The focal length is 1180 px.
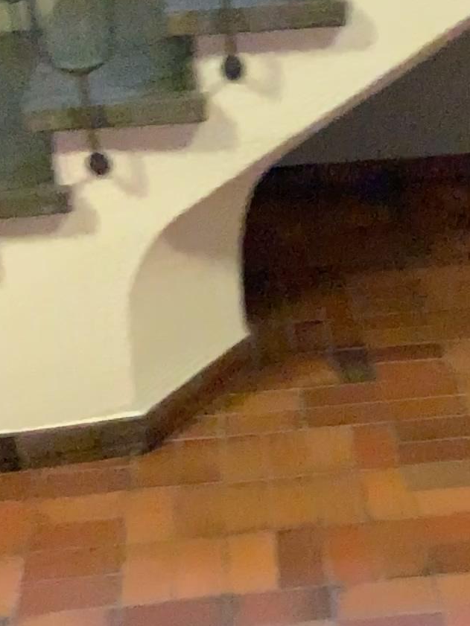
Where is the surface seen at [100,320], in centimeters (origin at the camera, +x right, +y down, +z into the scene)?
(-29, 2, 265)

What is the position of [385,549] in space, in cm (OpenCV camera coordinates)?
(30, 48, 234)

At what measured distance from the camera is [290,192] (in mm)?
4271

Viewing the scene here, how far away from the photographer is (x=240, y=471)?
8.71ft

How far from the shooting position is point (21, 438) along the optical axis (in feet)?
9.03

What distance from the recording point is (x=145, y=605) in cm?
225

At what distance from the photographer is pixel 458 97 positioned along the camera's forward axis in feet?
13.9

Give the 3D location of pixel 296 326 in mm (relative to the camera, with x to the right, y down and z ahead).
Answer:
(171, 38, 3315)

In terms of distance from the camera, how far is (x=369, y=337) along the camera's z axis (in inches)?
127

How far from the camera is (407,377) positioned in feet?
9.84

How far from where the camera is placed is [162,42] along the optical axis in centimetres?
247

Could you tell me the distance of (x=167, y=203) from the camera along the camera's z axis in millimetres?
2562
